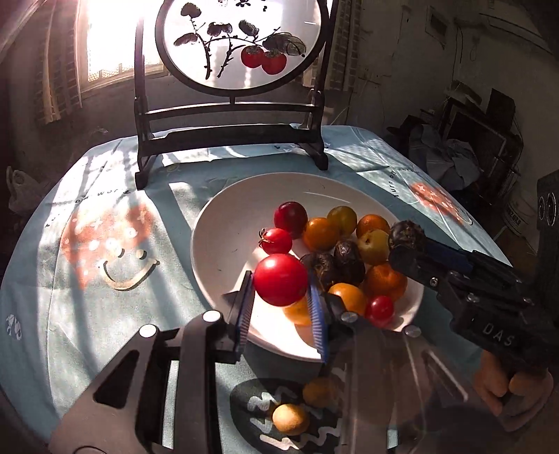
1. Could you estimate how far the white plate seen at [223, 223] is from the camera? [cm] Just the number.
23.9
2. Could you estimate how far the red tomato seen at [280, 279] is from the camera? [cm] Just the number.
10.6
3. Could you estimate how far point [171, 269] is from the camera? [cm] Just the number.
20.2
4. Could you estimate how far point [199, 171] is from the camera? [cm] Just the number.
34.0
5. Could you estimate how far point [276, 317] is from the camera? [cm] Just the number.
17.6
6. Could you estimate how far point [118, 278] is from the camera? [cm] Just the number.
17.8
